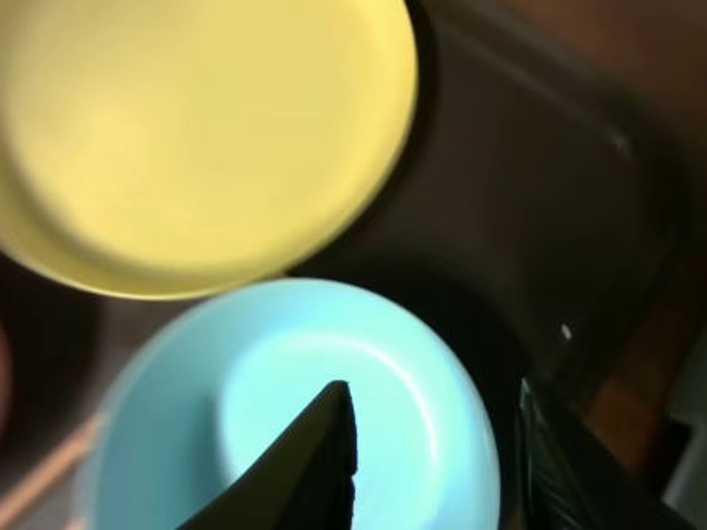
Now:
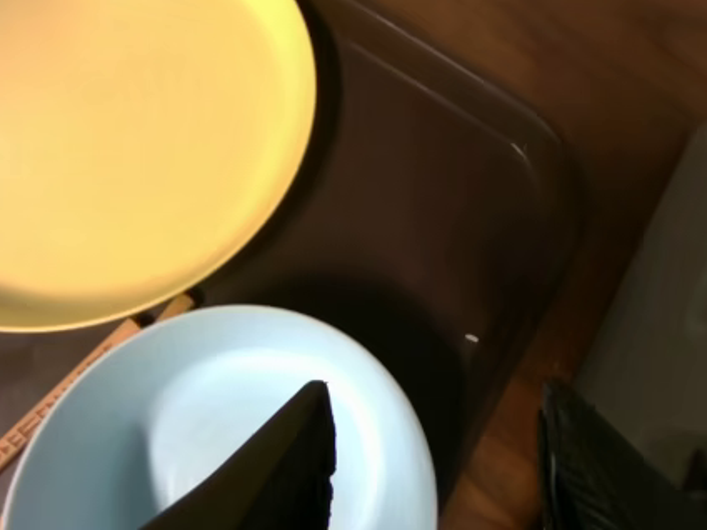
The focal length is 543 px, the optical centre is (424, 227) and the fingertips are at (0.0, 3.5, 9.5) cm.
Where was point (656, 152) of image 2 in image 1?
out of view
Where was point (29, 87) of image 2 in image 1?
[148, 75]
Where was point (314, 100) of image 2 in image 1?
[414, 89]
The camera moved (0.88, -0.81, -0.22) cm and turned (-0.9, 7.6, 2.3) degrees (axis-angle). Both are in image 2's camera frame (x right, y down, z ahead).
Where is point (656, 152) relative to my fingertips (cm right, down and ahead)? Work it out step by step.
In image 1: out of view, so can't triangulate
Estimated depth ~ 25.7 cm
Right of the camera = (x - centre x) * depth / focal length = (656 - 424) * 25.7 / 543 = 11.0 cm
Down from the camera = (y - centre y) * depth / focal length = (152 - 227) * 25.7 / 543 = -3.5 cm
From the fingertips = (right, down, depth) - fingertips = (11.0, -3.5, 25.7) - (0.0, 3.5, 9.5) = (11.0, -7.0, 16.2) cm
Between the fingers? no
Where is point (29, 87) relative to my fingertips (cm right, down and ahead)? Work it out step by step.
In image 1: (148, 75)
Lens distortion: small
With the camera's turn undone = (148, 75) rotated by (0.9, -7.6, -2.3) degrees = (42, 66)
Shift in y = 66 - 87 = -21 px
Pixels from centre = 66 - 227 = -161 px
Depth = (focal length * move down - pixels from centre * move ahead) / shift = (543 * (-0.81) - (-161) * (-0.22)) / (-21) = (-439.83 - 35.42) / (-21) = -475.25 / (-21) = 22.6 cm
Right of the camera ~ -16.7 cm
Down from the camera ~ -5.9 cm
From the fingertips = (right, down, depth) - fingertips = (-16.7, -5.9, 22.6) - (0.0, 3.5, 9.5) = (-16.7, -9.4, 13.1) cm
Between the fingers? no
